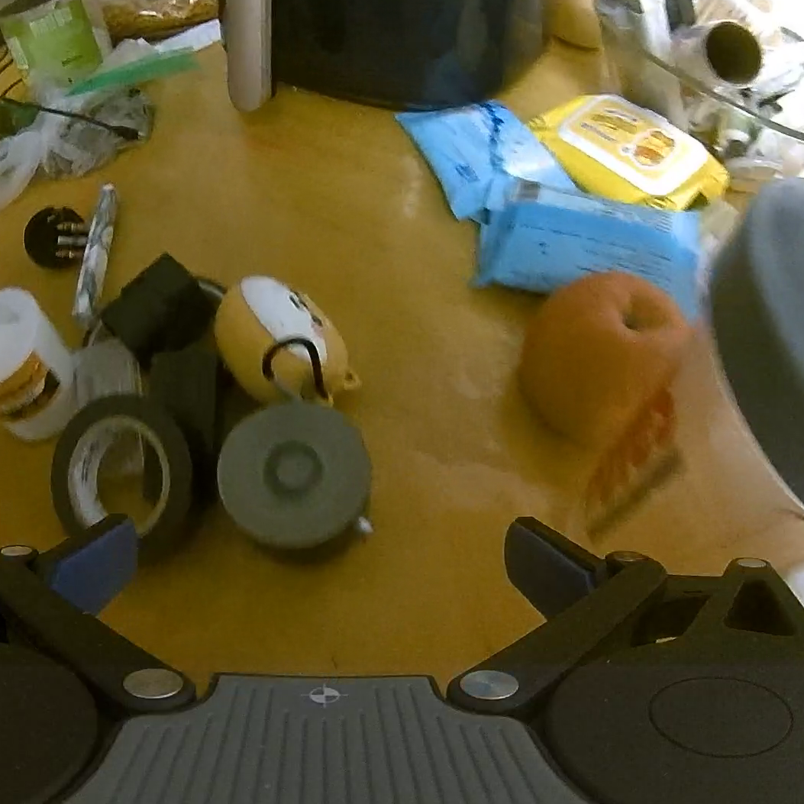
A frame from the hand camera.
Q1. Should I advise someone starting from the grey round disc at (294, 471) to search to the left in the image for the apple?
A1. no

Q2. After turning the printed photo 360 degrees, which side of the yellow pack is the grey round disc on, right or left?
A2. left

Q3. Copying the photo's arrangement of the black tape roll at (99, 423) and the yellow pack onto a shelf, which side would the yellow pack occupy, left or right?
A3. right

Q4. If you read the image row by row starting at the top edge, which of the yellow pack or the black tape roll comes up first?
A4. the yellow pack

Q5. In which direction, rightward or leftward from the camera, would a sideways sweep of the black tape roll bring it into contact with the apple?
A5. rightward

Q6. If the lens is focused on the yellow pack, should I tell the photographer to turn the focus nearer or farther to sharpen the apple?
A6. nearer

